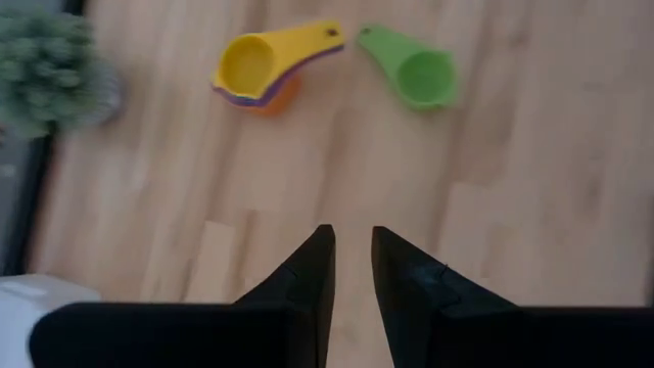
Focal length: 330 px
Left or right of the claw is the yellow cup at 255,62? Use a full sentence. Horizontally, the yellow cup at 255,62 is offset from the gripper to the left.
What distance separates the yellow cup at 255,62 from the camera (centimeters)? Use a full sentence. The camera sees the yellow cup at 255,62 at a depth of 35.8 cm.
To aim at the yellow cup at 255,62, must I shift up or down in what my camera sees? Use a full sentence. In the wrist camera image, pointing straight at the yellow cup at 255,62 requires the gripper to move up.
